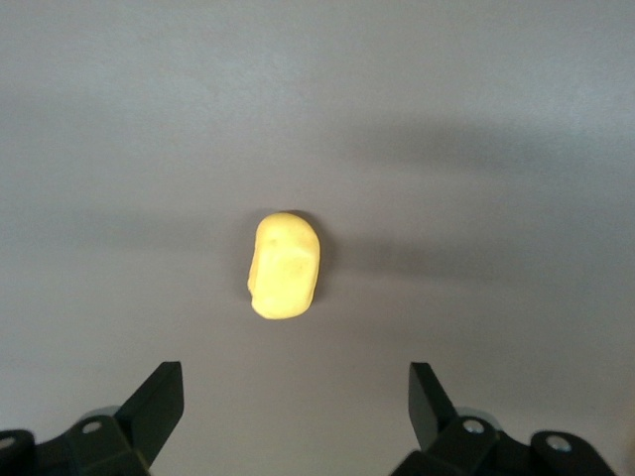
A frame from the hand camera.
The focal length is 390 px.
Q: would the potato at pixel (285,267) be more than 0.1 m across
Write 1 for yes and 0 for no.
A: 0
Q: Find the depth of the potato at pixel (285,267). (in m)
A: 0.297
